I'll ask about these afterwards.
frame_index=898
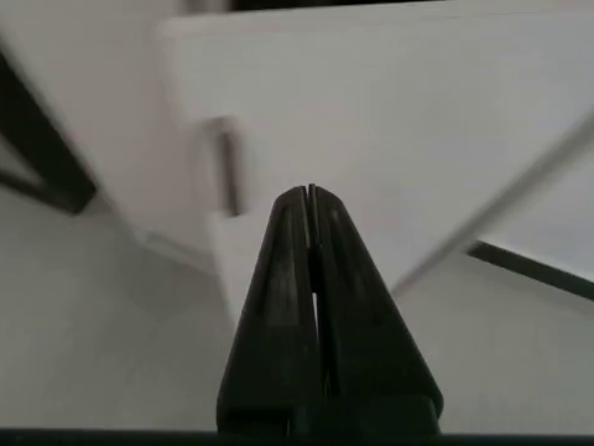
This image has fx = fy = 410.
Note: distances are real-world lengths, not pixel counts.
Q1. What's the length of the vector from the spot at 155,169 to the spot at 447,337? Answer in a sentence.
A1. In the real scene, the spot at 155,169 and the spot at 447,337 are separated by 726 mm, point to point.

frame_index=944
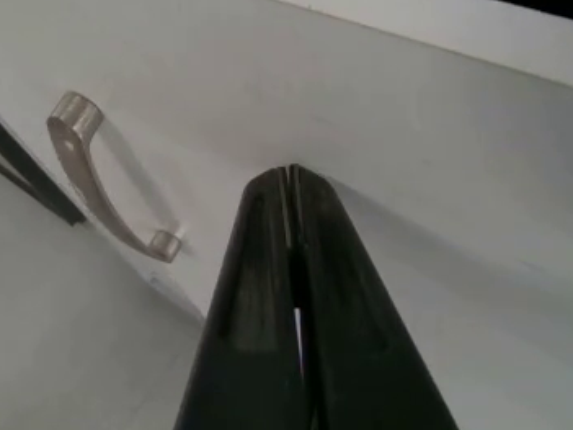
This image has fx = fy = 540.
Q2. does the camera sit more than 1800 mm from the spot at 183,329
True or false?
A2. false

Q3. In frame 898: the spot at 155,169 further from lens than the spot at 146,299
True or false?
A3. false

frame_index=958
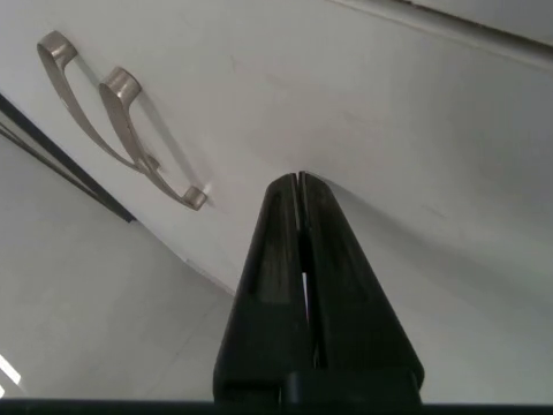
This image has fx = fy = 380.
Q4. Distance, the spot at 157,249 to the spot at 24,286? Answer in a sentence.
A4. The straight-line distance between the spot at 157,249 and the spot at 24,286 is 359 mm.

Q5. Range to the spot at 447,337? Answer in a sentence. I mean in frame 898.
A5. The spot at 447,337 sits 925 mm from the camera.

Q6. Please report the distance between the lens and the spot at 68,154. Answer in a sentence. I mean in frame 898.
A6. The spot at 68,154 has a depth from the camera of 863 mm.

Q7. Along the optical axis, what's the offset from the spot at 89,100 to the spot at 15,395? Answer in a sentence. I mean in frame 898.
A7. Relative to the camera, the spot at 15,395 is deeper than the spot at 89,100 by 346 mm.

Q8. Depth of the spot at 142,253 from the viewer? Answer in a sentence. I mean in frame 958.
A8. Seen from the camera, the spot at 142,253 lies at a depth of 939 mm.

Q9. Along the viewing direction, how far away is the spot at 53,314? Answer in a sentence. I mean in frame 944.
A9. The spot at 53,314 has a depth from the camera of 917 mm.

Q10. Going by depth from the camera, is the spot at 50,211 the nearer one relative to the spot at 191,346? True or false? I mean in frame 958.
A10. false

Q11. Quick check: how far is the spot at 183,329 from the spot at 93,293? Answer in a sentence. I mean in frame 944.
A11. Going straight from the spot at 183,329 to the spot at 93,293 covers 178 mm.

